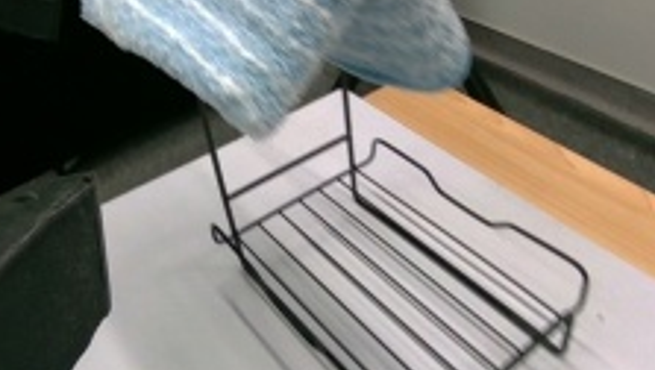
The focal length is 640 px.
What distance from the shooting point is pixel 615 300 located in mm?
409

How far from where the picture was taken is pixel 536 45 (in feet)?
5.550

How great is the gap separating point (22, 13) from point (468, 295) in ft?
1.011

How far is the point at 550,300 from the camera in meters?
0.414

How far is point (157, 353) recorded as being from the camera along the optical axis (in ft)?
1.364

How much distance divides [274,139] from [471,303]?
248 millimetres

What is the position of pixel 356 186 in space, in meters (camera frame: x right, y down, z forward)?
(0.023, 0.000, 0.511)

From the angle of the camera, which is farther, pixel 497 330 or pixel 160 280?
pixel 160 280

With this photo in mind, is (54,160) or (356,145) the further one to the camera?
(54,160)

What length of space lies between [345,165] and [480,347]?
205 mm

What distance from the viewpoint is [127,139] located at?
66.31 inches

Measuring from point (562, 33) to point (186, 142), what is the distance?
3.423 feet

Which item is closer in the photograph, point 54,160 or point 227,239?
point 227,239

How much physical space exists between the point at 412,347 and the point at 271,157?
0.230 metres

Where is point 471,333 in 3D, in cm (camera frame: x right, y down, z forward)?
(9.0, 9.2, 40.1)

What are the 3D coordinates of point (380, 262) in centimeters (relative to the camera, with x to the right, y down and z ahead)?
(3.7, 5.4, 45.5)

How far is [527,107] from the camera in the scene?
1.634 meters

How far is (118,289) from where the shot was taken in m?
0.462

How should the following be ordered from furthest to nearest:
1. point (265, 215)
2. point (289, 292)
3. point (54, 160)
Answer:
point (54, 160), point (265, 215), point (289, 292)

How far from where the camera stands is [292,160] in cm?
55.8

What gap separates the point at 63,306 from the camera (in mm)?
83

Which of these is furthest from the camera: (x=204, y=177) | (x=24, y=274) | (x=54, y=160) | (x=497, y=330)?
(x=54, y=160)

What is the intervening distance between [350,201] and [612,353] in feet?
0.710
